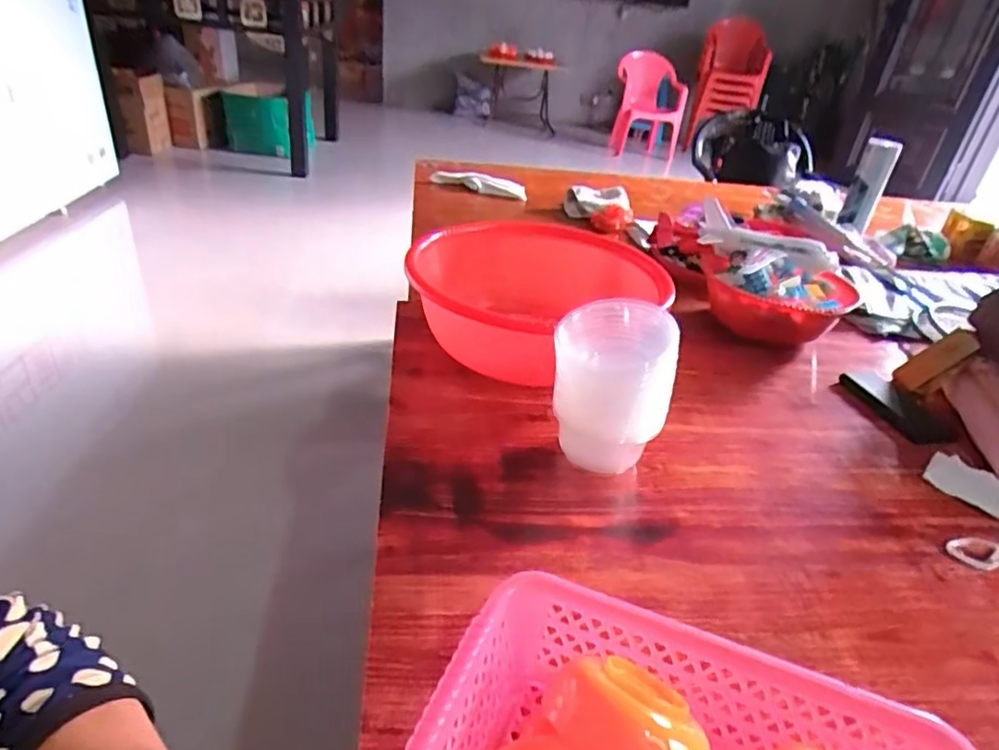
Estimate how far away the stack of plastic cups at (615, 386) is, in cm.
65.0
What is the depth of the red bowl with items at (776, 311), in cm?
98.7
